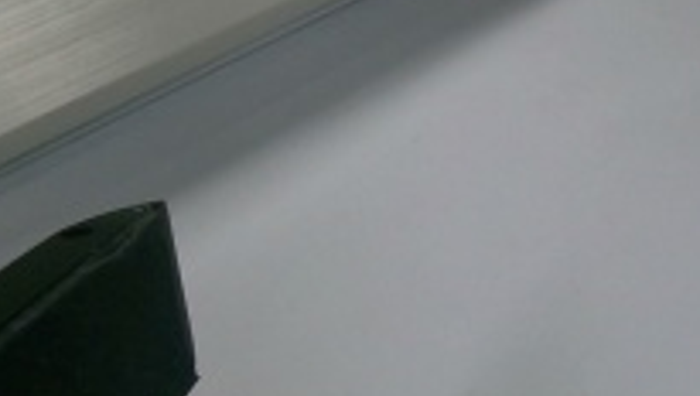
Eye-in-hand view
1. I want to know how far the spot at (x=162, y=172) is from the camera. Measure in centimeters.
Approximately 24 centimeters
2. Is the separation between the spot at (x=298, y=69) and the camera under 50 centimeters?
Yes
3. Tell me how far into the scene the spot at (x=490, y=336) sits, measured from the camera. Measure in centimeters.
Approximately 20 centimeters
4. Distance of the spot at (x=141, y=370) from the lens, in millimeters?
Approximately 84 millimeters
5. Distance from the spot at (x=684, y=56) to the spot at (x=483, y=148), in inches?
Approximately 4 inches
